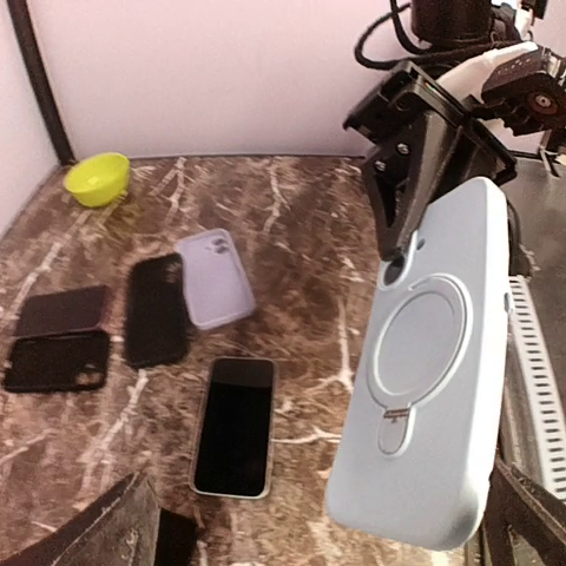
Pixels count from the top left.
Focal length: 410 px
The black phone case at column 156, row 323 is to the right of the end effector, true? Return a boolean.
false

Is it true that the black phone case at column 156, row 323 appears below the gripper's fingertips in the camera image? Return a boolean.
False.

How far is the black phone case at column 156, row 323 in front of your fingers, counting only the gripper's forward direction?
318 mm forward.

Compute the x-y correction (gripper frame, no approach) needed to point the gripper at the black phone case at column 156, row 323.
183 mm left, 131 mm down.

